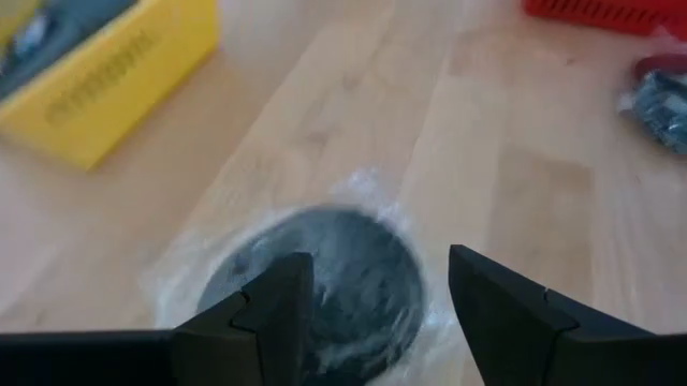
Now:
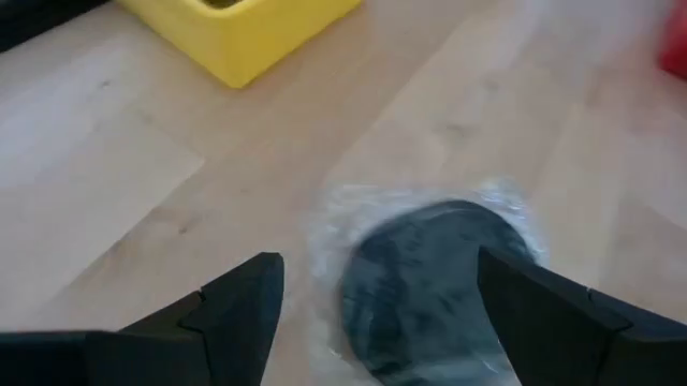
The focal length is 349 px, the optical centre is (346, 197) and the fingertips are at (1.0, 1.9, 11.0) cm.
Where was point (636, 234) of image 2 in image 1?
[519, 181]
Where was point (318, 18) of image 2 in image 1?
[165, 78]
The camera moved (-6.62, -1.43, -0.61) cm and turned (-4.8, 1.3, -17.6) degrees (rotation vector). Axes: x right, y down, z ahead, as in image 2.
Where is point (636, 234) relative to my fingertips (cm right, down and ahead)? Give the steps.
Match in image 1: (519, 181)
Lens distortion: small
Corrected for the turn = (519, 181) rotated by (4.8, -1.3, 17.6) degrees = (511, 204)
Shift in x = 511 - 636 = -125 px
Pixels from centre = 511 - 346 = 165 px
Depth = (focal length * move right - pixels from centre * move ahead) / shift = (349 * (-6.62) - 165 * (-0.61)) / (-125) = (-2310.38 - (-100.65)) / (-125) = -2209.73 / (-125) = 17.7 cm
Right of the camera ≈ 14.9 cm
Down from the camera ≈ 1.9 cm
Offset = (right, down, depth) - fingertips = (14.9, 1.9, 17.7) - (1.0, 1.9, 11.0) = (13.9, 0.0, 6.7) cm
Between the fingers? no
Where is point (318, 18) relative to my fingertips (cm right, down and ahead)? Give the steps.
Match in image 1: (165, 78)
Lens distortion: small
Corrected for the turn = (165, 78) rotated by (4.8, -1.3, 17.6) degrees = (199, -11)
Shift in x = 199 - 318 = -119 px
Pixels from centre = 199 - 346 = -147 px
Depth = (focal length * move right - pixels from centre * move ahead) / shift = (349 * (-6.62) - (-147) * (-0.61)) / (-119) = (-2310.38 - 89.67) / (-119) = -2400.05 / (-119) = 20.2 cm
Right of the camera = (x - centre x) * depth / focal length = (318 - 346) * 20.2 / 349 = -1.6 cm
Down from the camera = (y - centre y) * depth / focal length = (18 - 197) * 20.2 / 349 = -10.4 cm
Offset = (right, down, depth) - fingertips = (-1.6, -10.4, 20.2) - (1.0, 1.9, 11.0) = (-2.6, -12.3, 9.2) cm
Between the fingers? no
